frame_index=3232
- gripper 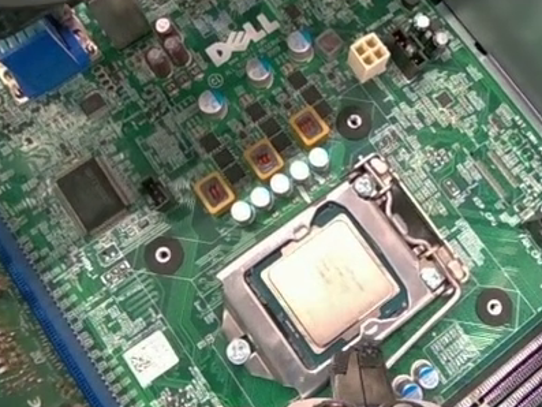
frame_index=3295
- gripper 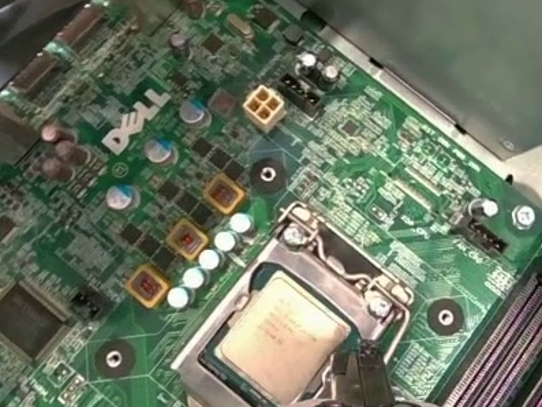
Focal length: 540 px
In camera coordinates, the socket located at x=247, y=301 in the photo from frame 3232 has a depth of 0.169m.
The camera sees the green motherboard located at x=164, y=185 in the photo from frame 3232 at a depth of 0.180m.
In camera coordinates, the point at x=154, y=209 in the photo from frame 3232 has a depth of 0.179m.
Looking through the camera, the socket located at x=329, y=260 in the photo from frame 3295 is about 0.176m away.
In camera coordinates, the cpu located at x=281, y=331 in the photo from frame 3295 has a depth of 0.173m.
